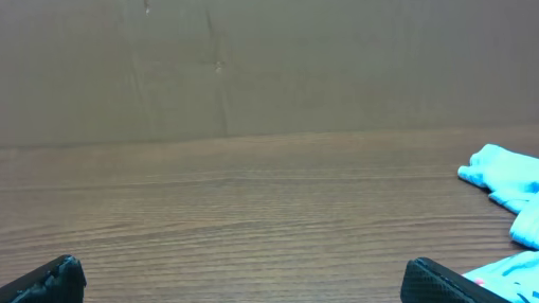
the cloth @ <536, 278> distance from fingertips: 32.1 cm
